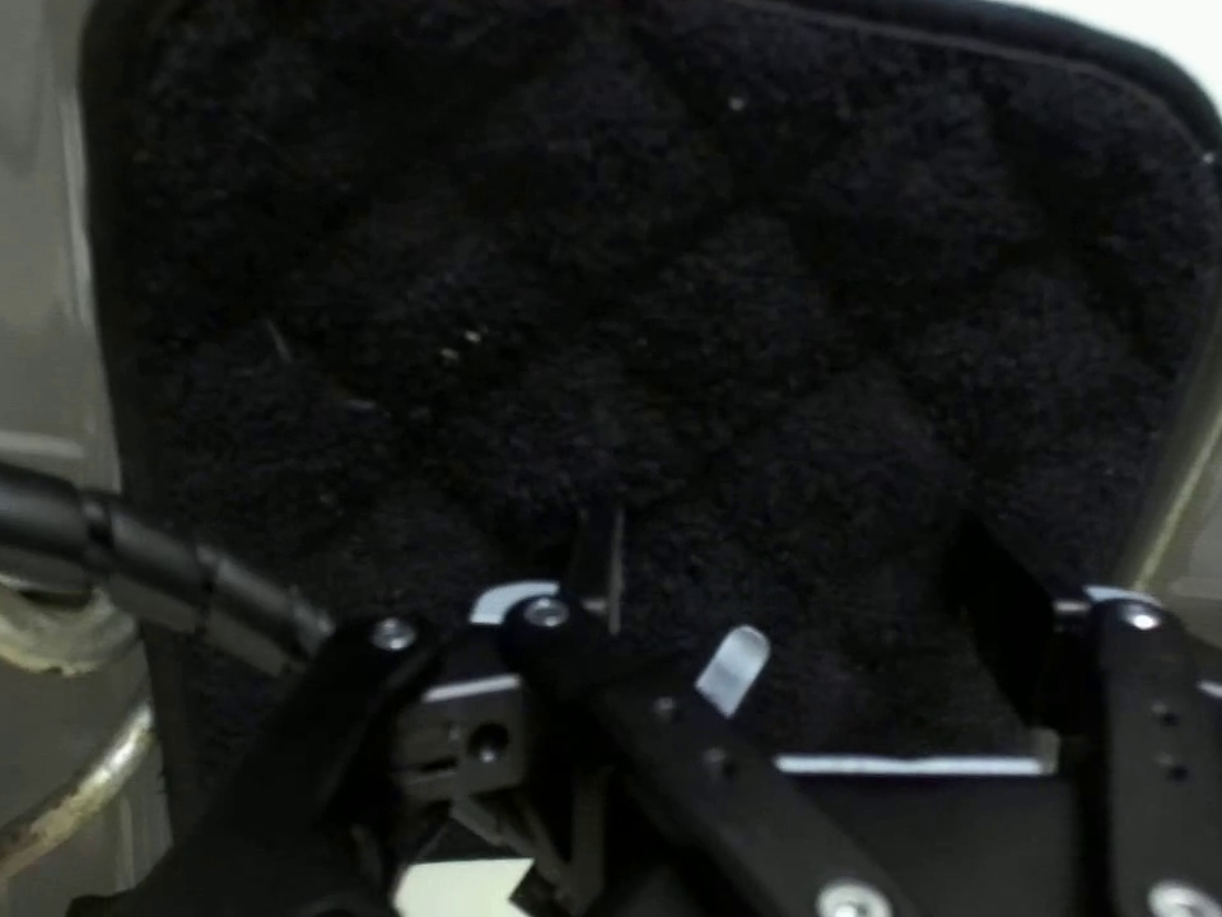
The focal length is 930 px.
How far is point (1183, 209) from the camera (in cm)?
14.0
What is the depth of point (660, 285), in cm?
13.9
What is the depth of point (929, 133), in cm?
13.4
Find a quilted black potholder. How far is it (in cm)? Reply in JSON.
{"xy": [623, 319], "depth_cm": 14.1}
